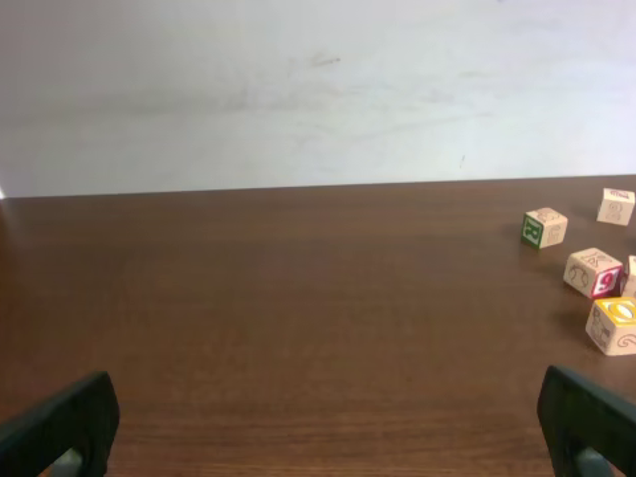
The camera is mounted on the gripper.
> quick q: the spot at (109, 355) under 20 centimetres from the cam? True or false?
False.
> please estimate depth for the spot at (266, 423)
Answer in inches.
About 11.5 inches.
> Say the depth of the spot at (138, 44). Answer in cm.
About 55.6 centimetres.
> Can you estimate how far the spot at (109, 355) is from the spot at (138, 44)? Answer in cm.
About 40.1 centimetres.
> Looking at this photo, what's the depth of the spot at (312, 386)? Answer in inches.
About 12.5 inches.
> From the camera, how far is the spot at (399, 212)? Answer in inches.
About 21.5 inches.
